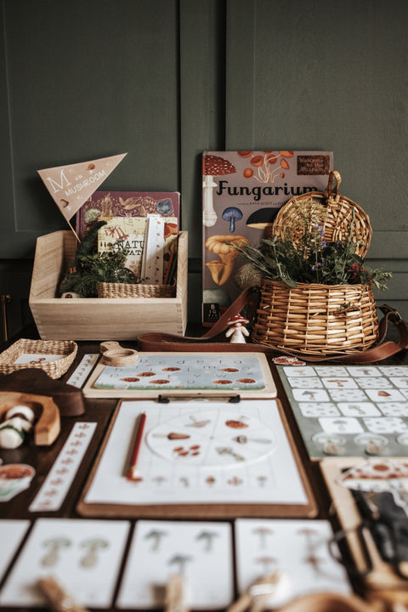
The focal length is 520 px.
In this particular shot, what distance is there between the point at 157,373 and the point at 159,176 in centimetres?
79

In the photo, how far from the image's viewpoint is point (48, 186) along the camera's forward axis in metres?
1.62

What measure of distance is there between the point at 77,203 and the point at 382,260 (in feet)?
3.26

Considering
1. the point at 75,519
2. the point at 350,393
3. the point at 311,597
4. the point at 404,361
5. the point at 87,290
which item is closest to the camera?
the point at 311,597

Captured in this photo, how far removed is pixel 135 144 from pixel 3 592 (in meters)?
1.39

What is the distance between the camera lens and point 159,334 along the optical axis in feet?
4.39

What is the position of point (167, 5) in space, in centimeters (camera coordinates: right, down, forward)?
(-11, -91, 158)

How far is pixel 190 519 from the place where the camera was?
0.63m

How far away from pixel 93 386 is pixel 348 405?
49 cm

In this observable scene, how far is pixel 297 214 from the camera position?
62.2 inches

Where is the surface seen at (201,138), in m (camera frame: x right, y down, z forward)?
(-0.01, -0.53, 1.64)

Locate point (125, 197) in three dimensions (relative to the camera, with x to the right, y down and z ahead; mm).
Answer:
(-248, -342, 1646)

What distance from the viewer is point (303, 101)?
1617mm

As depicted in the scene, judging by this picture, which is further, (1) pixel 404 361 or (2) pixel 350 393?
(1) pixel 404 361

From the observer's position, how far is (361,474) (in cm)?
71

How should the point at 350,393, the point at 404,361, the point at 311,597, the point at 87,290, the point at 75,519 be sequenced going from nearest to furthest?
the point at 311,597 < the point at 75,519 < the point at 350,393 < the point at 404,361 < the point at 87,290

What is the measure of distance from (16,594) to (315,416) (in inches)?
21.6

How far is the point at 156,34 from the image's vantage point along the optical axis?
160 cm

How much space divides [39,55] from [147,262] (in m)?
0.72

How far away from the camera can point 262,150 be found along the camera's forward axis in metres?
1.63

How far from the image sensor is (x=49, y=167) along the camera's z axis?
1670 mm

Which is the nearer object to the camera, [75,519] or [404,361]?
[75,519]

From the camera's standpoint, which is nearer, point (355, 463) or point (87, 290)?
point (355, 463)
